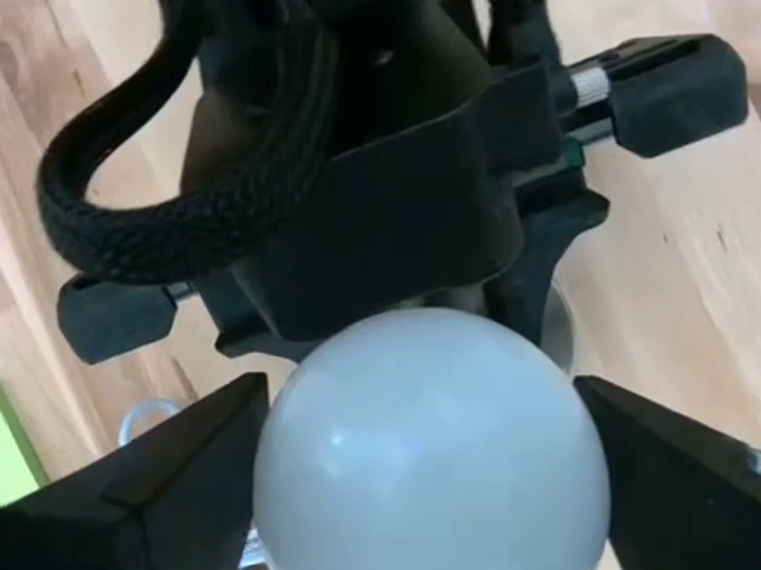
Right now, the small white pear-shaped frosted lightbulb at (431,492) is 1.3 in from the gripper tips.
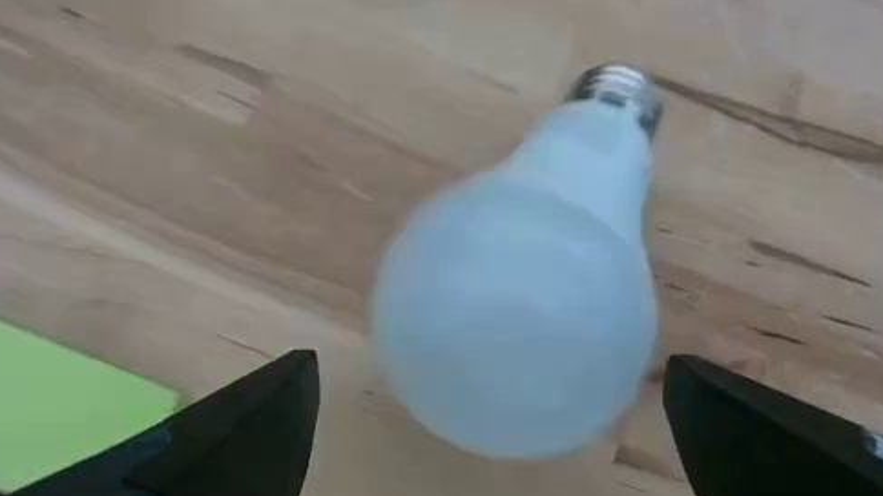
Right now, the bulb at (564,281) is 0.8 in from the gripper tips.
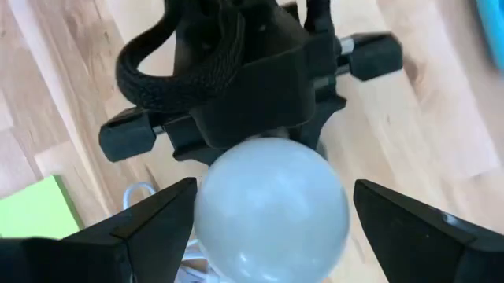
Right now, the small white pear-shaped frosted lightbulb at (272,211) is 1.0 in from the gripper tips.
